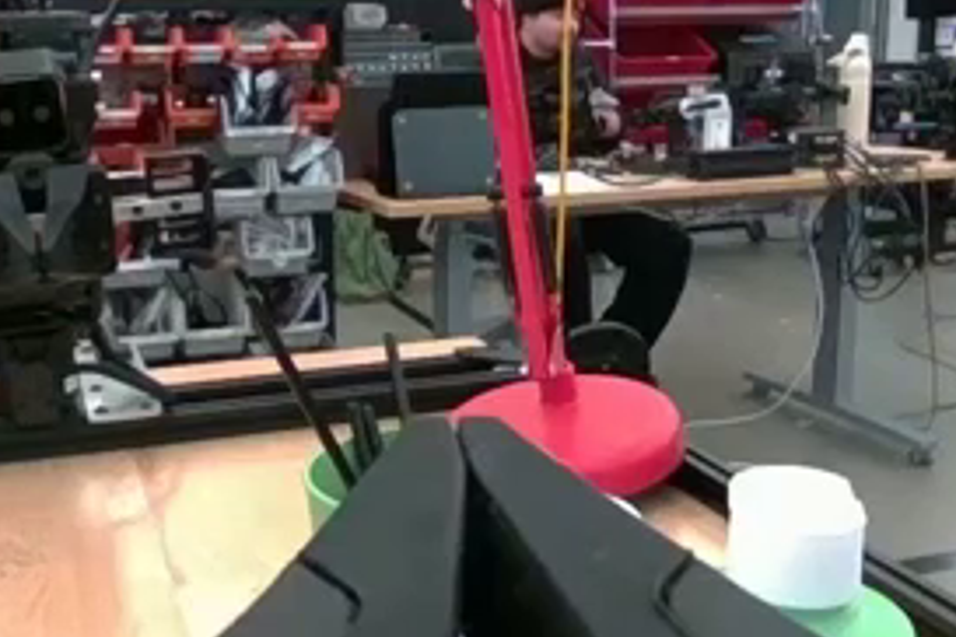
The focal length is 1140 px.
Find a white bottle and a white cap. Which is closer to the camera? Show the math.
White bottle: pixel (849, 57), depth: about 294.3 cm
White cap: pixel (796, 509), depth: about 23.2 cm
Comparison: 23.2 < 294.3
Closer to the camera: white cap
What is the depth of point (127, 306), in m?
2.300
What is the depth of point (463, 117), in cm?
225.3
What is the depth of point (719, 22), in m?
4.459
